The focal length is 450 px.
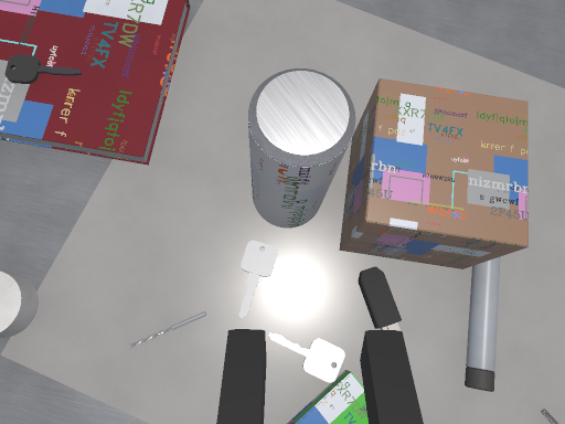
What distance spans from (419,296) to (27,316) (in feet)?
0.90

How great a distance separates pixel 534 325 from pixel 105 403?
0.31 metres

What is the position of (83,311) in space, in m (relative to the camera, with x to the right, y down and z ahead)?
(-0.140, 0.070, 0.316)

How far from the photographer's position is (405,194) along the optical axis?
25.7 cm

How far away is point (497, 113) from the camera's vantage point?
274mm

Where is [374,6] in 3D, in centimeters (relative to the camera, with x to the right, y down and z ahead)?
(8.2, -18.2, 39.8)

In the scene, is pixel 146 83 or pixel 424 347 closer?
pixel 424 347

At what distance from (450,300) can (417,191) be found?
4.51 inches

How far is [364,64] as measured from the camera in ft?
1.25

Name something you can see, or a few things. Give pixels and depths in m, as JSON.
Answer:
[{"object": "box", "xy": [437, 177], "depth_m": 0.261}, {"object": "can", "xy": [297, 142], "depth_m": 0.212}, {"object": "plug", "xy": [379, 299], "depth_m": 0.316}, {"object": "marker", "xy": [482, 326], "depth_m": 0.309}, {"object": "key", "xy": [317, 357], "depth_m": 0.312}]

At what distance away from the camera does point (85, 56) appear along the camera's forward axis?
0.35m

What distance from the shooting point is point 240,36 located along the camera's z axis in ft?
1.25

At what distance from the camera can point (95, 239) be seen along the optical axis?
0.33 meters

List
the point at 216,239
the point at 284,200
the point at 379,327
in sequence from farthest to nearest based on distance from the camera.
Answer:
the point at 216,239 > the point at 379,327 > the point at 284,200

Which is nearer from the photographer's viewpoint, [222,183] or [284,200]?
[284,200]

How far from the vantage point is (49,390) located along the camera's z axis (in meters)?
0.30

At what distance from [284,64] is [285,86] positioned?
168mm

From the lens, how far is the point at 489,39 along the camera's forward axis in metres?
0.39
